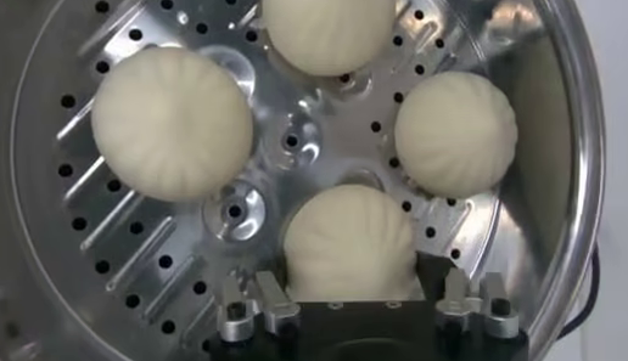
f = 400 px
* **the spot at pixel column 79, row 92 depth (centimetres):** 21.6
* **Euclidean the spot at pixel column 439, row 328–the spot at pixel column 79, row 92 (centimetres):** 21.0
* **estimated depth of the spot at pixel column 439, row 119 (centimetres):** 21.1
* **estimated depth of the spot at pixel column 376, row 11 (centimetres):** 21.1
